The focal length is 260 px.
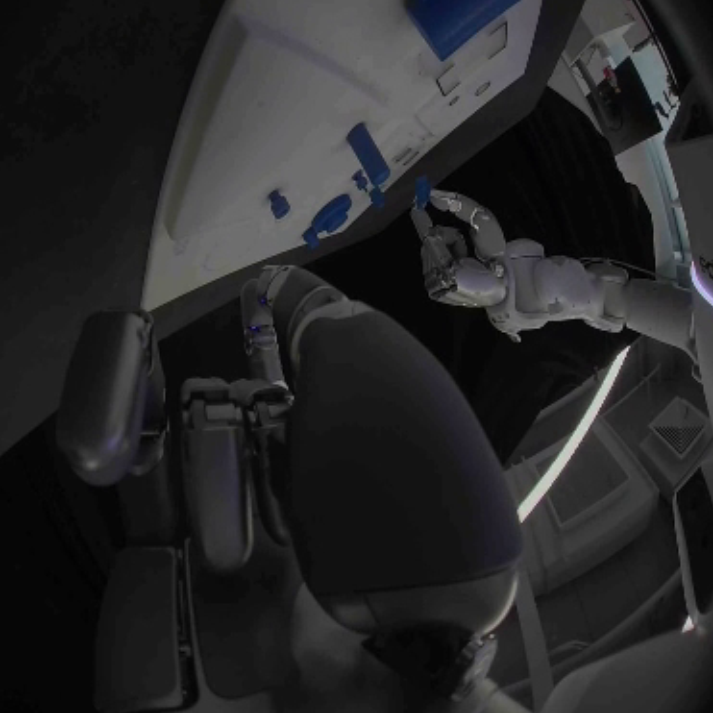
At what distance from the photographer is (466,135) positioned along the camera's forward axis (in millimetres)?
415

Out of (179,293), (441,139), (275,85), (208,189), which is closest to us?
(275,85)

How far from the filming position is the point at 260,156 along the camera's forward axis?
119mm

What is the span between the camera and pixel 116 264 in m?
0.12

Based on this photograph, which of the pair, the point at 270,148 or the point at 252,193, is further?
the point at 252,193

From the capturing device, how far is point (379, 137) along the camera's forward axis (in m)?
0.23

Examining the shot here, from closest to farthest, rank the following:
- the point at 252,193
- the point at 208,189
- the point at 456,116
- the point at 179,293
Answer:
the point at 208,189, the point at 252,193, the point at 179,293, the point at 456,116

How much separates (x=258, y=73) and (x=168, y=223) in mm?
86

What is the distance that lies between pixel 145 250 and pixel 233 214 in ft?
0.22

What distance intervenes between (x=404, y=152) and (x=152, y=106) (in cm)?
28.9

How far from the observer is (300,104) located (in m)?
0.11

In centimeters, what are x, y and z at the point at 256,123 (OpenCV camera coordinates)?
(-4.4, -8.9, 9.7)

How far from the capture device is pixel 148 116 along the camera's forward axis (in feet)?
0.22

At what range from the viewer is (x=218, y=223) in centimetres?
14.3

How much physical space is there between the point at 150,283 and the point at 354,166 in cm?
21.2

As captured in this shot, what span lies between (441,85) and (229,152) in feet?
0.54

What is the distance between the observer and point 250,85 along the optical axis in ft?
0.25

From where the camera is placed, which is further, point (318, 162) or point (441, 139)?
point (441, 139)

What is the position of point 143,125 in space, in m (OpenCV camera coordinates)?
(-0.088, -0.081, 0.068)

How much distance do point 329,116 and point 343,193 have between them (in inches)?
7.13

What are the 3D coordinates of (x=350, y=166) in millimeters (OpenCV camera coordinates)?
(-2, -151, 230)

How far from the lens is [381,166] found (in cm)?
16.5

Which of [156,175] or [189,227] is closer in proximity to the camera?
[156,175]
